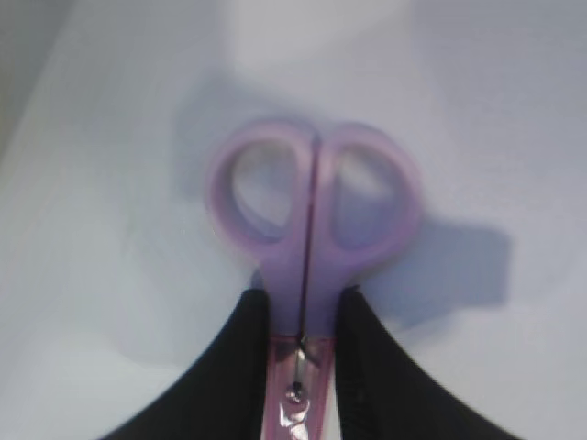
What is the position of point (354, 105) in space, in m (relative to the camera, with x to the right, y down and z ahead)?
(0.014, -0.022, 0.101)

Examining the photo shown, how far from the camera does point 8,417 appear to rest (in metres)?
0.13

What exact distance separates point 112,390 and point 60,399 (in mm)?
16

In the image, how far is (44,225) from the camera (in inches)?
4.49

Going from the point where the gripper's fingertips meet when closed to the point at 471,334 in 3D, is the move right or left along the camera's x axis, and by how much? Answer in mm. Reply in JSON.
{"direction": "right", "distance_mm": 43}

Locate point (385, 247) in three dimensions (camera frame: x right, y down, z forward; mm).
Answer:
(22, 10, 109)

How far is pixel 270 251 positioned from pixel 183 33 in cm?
5.3

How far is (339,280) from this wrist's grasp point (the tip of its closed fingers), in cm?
1.9

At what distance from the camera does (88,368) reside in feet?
0.41

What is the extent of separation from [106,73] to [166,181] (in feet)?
0.09

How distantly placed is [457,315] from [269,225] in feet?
0.17

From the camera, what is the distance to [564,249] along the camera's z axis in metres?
0.11

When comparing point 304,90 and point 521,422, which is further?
point 521,422

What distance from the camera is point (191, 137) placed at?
10.6cm

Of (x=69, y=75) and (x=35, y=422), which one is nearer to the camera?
(x=69, y=75)

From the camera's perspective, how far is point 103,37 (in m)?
0.10

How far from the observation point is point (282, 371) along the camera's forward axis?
11.7cm

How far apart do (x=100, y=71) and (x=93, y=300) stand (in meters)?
0.06

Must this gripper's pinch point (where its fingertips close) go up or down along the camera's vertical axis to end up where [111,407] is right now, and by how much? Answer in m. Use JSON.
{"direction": "down", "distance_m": 0.026}

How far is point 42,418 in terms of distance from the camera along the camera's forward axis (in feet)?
0.43

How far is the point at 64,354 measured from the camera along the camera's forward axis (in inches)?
4.90

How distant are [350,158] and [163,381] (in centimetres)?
8.0

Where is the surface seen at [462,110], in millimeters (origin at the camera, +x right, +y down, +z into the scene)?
(37, -21, 100)

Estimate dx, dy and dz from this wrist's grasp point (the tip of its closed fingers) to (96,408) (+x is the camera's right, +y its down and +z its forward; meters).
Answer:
(-0.058, 0.026, 0.009)
